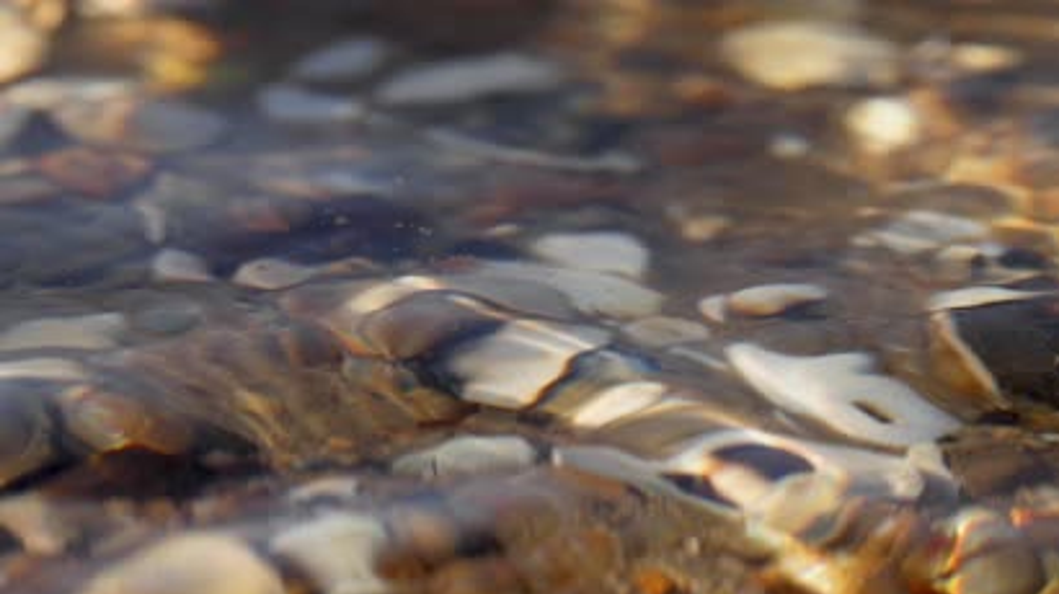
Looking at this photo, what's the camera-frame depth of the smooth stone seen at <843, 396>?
Somewhere near 0.442 metres.
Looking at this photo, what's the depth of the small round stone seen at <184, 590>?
Somewhere near 0.370 metres.
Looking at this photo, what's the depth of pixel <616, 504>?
Somewhere near 0.407 metres.
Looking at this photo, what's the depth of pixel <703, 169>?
Somewhere near 0.545 metres.
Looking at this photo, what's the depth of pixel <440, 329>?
Somewhere near 0.454 metres.
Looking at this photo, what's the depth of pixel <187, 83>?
Somewhere near 0.580 metres.
